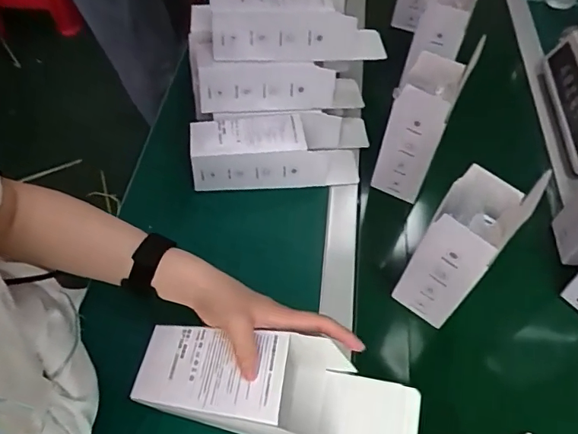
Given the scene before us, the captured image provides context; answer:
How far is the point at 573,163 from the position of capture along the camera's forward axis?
2.391 feet

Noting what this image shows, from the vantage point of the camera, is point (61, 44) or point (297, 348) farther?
point (61, 44)

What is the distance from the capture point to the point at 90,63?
6.624 ft

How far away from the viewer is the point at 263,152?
66.6 centimetres

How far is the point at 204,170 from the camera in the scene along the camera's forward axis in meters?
0.673

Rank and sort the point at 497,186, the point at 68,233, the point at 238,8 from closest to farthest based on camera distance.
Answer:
1. the point at 68,233
2. the point at 497,186
3. the point at 238,8

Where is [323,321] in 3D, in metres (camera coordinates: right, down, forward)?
(0.029, 0.086, 0.396)

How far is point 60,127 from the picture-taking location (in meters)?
2.074

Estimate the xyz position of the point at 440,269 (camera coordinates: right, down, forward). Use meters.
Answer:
(0.165, 0.057, 0.520)

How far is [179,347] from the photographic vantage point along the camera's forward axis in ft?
1.463

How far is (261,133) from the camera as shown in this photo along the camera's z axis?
69.0cm

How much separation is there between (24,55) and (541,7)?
6.209 feet

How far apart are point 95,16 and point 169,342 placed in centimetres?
105.2

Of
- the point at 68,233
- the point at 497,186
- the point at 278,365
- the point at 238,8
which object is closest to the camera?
the point at 278,365

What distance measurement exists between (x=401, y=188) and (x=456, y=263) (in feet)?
0.734

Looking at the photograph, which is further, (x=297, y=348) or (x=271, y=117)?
(x=271, y=117)

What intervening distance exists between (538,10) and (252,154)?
810 mm

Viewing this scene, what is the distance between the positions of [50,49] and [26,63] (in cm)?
11.6

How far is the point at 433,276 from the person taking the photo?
1.757 feet

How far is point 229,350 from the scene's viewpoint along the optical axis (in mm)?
419

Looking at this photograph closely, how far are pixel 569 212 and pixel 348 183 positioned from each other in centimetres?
30.6

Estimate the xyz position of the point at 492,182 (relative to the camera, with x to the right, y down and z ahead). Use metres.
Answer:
(0.209, -0.036, 0.492)
